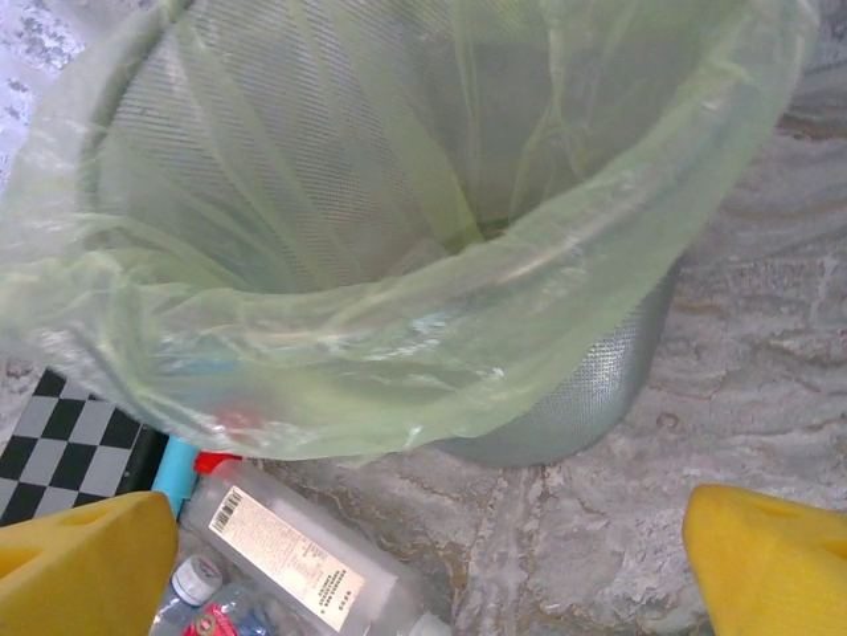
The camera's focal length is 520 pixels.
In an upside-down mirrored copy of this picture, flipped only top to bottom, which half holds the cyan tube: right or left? left
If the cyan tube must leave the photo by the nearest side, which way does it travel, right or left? left
